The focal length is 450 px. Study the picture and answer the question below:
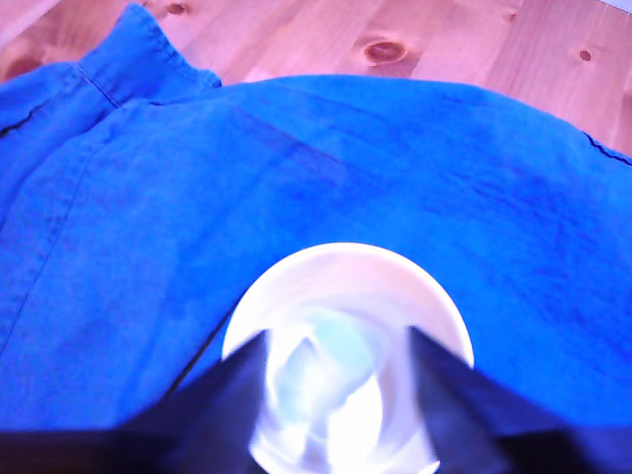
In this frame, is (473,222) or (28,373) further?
(473,222)

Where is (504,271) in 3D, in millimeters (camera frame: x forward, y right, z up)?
(242, 101, -18)

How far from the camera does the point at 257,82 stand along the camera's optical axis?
23.5 centimetres

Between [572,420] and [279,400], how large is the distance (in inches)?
6.40

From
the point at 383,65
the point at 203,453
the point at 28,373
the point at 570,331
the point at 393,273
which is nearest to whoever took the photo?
the point at 203,453

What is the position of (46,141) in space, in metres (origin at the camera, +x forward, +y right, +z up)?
(0.229, -0.135, 0.048)

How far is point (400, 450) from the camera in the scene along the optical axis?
0.442ft

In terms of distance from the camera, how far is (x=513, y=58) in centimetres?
32.9

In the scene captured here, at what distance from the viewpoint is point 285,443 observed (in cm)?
13.3

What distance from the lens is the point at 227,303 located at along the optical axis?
20.3 cm

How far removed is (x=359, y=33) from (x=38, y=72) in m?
0.20

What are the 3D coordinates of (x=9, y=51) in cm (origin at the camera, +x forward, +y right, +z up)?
(28.7, -19.3, 11.7)

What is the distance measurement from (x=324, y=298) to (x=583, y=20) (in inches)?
13.59

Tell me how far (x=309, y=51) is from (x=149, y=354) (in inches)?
8.88

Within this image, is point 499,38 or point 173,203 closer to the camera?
point 173,203

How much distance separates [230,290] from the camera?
205mm

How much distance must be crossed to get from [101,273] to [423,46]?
26.2 cm

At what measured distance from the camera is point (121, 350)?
7.26 inches

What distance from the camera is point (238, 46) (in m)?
0.31

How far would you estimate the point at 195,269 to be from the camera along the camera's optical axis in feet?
0.65

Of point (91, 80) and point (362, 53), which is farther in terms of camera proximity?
point (362, 53)

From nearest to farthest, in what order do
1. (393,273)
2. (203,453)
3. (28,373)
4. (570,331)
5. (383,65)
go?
(203,453) → (393,273) → (28,373) → (570,331) → (383,65)

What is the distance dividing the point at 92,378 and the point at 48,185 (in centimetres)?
9.2
